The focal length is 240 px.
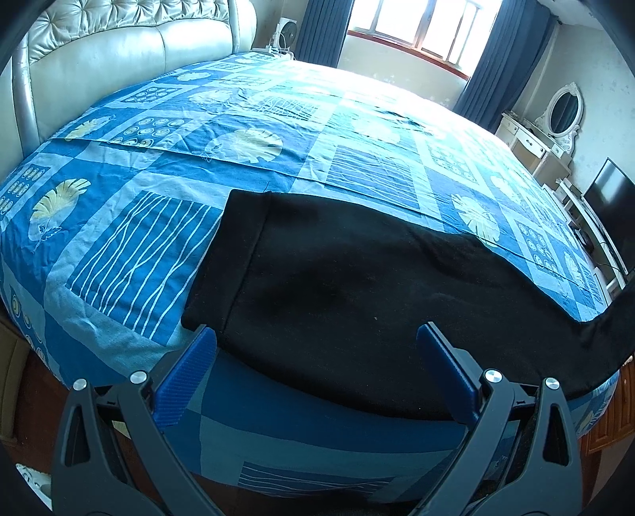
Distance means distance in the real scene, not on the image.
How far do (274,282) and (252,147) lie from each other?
27.0 centimetres

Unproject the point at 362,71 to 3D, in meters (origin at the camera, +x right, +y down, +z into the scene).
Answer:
(0.557, -2.237, 2.287)

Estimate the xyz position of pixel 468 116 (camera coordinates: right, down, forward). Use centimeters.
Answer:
(188.9, -173.7, 222.9)

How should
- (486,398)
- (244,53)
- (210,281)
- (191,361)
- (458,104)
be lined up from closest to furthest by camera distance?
(486,398) < (191,361) < (210,281) < (244,53) < (458,104)

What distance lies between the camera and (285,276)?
0.623 ft

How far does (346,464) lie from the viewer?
0.467 feet

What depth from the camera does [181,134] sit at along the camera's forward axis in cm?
35.1

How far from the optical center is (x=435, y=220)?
327 millimetres

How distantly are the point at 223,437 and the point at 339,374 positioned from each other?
3.93 inches

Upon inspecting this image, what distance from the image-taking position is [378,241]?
0.753ft

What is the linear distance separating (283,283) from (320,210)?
89 millimetres

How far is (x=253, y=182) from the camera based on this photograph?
0.297 metres

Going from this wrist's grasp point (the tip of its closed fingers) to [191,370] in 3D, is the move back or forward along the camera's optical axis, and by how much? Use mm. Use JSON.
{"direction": "back", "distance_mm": 49}

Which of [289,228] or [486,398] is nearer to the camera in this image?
[486,398]

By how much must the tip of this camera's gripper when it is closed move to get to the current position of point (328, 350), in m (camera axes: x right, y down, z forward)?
(0.008, 0.029, 0.028)

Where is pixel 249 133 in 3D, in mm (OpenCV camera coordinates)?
(-119, -218, 383)

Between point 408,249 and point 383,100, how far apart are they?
0.831m

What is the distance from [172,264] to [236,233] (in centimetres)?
7.1

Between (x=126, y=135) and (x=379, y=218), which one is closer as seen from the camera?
(x=379, y=218)

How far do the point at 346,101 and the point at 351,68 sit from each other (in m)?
2.449

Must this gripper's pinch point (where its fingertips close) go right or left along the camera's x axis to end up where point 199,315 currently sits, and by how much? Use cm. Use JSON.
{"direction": "left", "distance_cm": 8.2}

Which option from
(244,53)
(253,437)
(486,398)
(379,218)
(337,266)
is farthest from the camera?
(244,53)

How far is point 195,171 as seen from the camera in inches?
11.56

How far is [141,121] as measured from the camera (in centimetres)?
37.0

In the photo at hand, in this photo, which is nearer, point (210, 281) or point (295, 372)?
point (295, 372)

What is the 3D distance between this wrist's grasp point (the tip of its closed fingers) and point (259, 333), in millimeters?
48

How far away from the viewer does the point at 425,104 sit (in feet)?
3.419
